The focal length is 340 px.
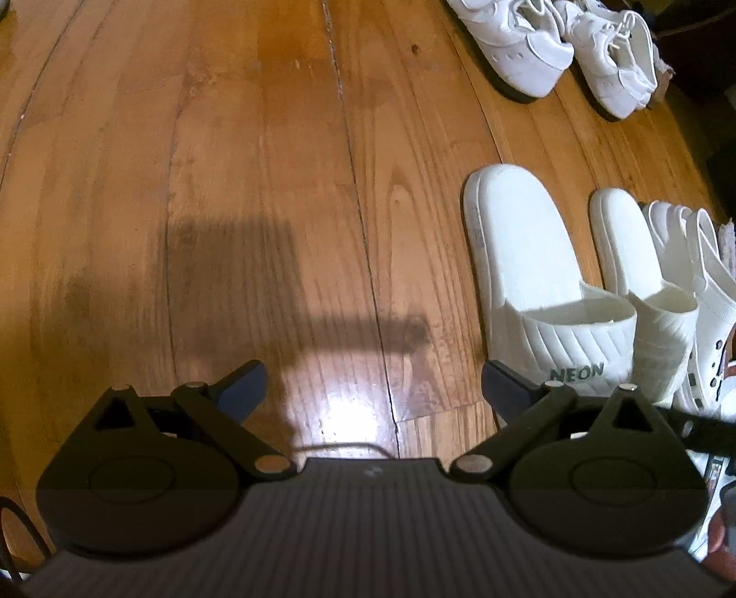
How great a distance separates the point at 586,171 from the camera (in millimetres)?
311

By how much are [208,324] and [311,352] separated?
7.3cm

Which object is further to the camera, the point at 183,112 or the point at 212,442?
the point at 183,112

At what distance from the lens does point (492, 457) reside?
65 millimetres

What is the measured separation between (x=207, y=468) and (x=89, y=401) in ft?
0.712

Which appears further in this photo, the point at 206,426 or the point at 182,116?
the point at 182,116

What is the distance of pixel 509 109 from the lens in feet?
0.964

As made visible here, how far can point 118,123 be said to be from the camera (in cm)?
20.8

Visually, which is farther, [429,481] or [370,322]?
[370,322]

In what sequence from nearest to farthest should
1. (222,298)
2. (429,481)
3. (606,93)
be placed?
(429,481) → (222,298) → (606,93)

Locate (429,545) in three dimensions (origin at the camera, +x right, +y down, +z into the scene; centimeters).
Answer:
(0.9, 3.7, 4.3)

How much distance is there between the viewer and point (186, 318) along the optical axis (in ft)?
0.687

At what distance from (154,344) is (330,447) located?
0.141 metres

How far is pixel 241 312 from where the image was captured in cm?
21.6

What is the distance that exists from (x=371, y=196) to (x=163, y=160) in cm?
17.1

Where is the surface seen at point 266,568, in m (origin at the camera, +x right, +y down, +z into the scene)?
(-0.016, 0.039, 0.037)

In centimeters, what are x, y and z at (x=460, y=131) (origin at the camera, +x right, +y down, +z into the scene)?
(7.8, -15.3, 27.4)

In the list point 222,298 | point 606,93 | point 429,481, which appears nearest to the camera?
point 429,481

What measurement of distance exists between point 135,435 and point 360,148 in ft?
0.806

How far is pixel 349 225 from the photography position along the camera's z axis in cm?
23.9

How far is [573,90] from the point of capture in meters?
0.334

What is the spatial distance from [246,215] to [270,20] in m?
0.231

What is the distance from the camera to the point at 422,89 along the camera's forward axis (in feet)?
0.896
